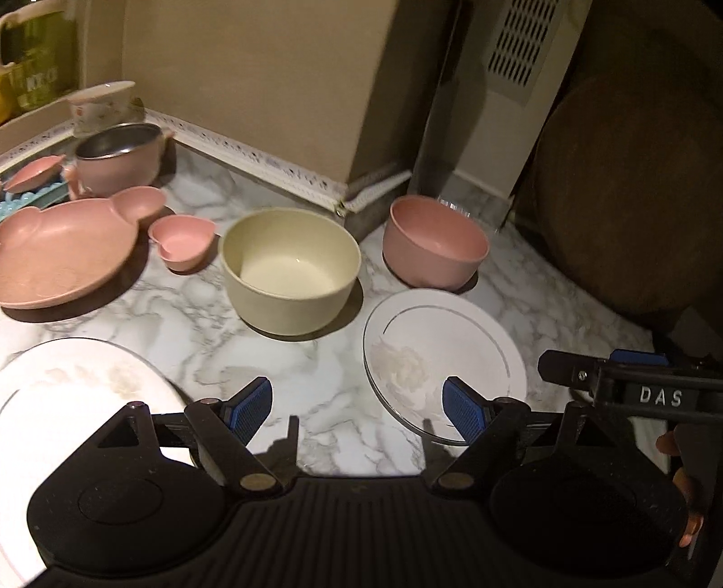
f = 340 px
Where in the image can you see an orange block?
No orange block visible.
what is distance of the marble-patterned worktop at pixel (190,317) to the camera
Roughly is fine. Write numbers in words.
Twenty-seven centimetres.
Where in the image can you see a small pink heart-shaped dish?
(183,242)
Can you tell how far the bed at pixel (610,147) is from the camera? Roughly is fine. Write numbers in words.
Can't see any bed.
Point to a cream round bowl.
(292,267)
Guess how far the spot at (452,44) is from the lens. Roughly is fine. Write numbers in words.
Twenty-nine centimetres.
Could you tell me how far apart the spot at (387,57) and the pink steel-lined pot at pixel (120,156) really are? Roughly is fine. Write numbers in words.
Thirty-one centimetres.
